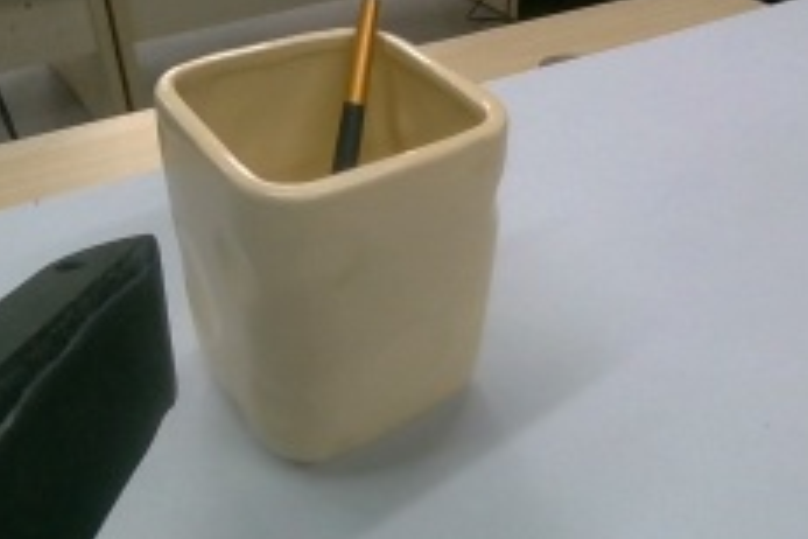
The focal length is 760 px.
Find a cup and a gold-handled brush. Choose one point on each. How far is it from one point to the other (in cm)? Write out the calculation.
Cup: at (334, 253), depth ≈ 19.0 cm
Gold-handled brush: at (358, 64), depth ≈ 24.6 cm
Difference in the image plane ≈ 5.8 cm
Depth difference = 24.6 − 19.0 = 5.6 cm
Total distance = √(difference in the image plane² + depth difference²) = √(5.8² + 5.6²) = 8.1 cm
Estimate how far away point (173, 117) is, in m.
0.203
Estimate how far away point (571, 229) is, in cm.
35.7
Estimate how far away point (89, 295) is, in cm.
7.2
